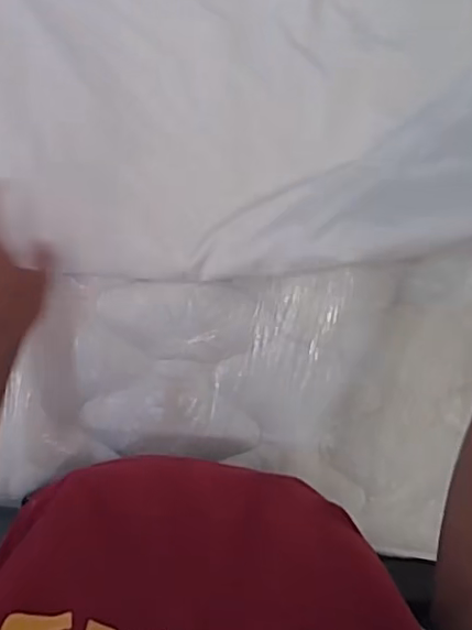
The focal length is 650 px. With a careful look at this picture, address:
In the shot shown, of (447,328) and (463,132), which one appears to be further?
(447,328)

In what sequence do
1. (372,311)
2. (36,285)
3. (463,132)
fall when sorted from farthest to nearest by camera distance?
(372,311)
(463,132)
(36,285)

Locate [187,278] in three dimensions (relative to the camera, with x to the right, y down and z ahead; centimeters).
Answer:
(-5.7, -4.4, 76.0)

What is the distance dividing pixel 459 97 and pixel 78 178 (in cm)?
44.3

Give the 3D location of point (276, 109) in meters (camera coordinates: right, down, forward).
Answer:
(0.046, -0.235, 0.740)

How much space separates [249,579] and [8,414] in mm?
462

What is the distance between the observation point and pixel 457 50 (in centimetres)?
75.9

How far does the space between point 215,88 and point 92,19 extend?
6.13 inches

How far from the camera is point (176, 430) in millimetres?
763

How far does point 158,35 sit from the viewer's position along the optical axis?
2.389ft

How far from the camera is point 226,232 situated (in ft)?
2.462

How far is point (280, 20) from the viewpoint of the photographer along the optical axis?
73.2 cm

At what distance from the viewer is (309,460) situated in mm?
791

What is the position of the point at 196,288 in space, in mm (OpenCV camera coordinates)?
(-47, -32, 761)

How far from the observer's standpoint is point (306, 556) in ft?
1.412

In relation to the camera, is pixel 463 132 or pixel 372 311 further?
pixel 372 311

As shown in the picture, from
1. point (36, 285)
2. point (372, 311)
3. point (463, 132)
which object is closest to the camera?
point (36, 285)

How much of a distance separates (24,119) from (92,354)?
27.4 centimetres

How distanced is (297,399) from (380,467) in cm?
13.2

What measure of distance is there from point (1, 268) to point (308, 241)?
318 millimetres

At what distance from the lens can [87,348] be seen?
0.746 metres

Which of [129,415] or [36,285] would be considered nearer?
[36,285]

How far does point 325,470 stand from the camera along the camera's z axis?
0.796m
